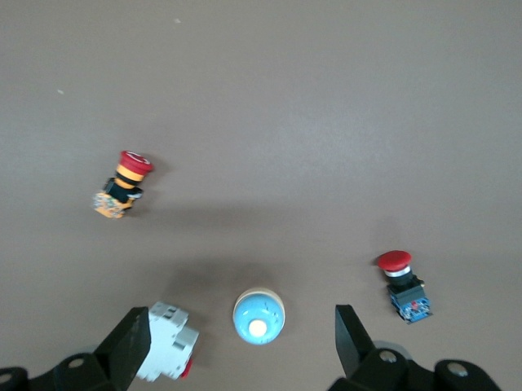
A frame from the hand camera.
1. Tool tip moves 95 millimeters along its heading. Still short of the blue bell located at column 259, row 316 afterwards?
yes
